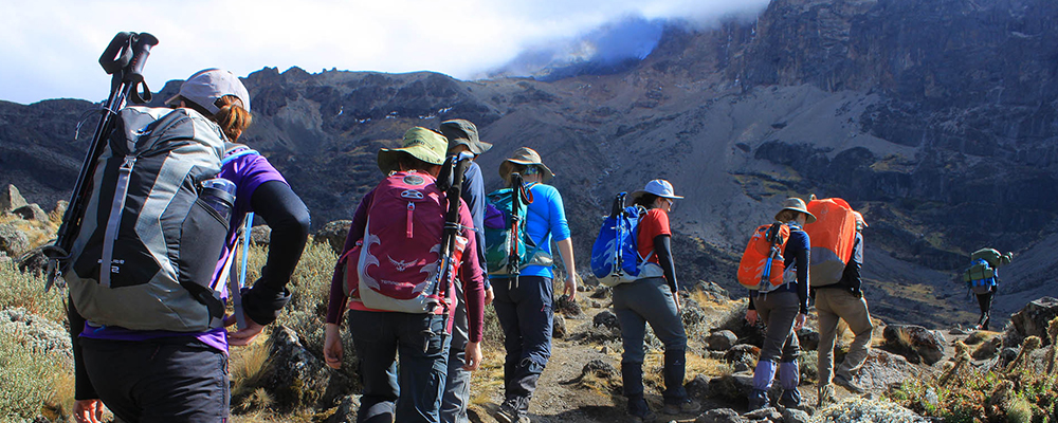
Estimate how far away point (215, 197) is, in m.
1.847
